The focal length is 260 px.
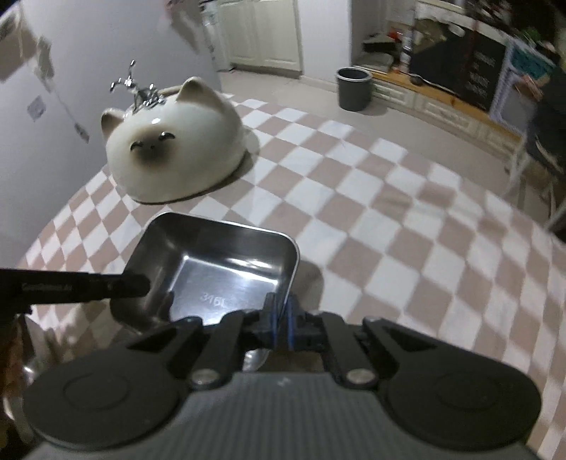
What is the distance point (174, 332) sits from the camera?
0.080 m

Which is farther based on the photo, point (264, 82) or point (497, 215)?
point (264, 82)

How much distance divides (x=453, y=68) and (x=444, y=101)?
0.836 ft

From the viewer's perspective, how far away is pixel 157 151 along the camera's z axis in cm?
23.1

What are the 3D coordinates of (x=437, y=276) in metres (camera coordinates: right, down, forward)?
(0.141, 0.033, 0.210)

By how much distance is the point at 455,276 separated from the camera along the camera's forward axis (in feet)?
0.678

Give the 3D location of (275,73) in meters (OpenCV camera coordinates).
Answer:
(-0.072, -1.522, 2.067)

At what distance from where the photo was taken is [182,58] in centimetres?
73.9

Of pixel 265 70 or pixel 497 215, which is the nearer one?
pixel 497 215

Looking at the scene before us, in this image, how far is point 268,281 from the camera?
0.676 feet

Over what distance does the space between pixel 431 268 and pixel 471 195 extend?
12.2cm

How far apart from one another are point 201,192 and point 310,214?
12.9 centimetres

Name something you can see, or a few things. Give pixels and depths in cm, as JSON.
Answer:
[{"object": "grey bin", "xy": [354, 88], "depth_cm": 150.2}, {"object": "cat bowl", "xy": [177, 149], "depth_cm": 23.4}]

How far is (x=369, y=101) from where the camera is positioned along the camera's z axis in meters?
1.682

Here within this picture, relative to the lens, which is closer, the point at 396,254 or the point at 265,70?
the point at 396,254

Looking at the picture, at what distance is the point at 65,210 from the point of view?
1.034 feet

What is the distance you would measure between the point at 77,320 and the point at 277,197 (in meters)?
0.268

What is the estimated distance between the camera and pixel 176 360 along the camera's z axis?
65 millimetres
